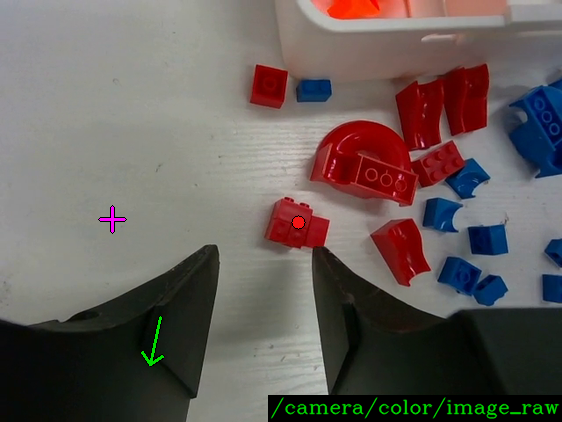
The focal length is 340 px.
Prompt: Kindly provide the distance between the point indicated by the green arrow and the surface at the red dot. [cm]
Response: 9.9 centimeters.

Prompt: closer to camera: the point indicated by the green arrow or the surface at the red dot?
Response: The point indicated by the green arrow.

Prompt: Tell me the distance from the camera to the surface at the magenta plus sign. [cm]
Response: 15.7 centimeters.

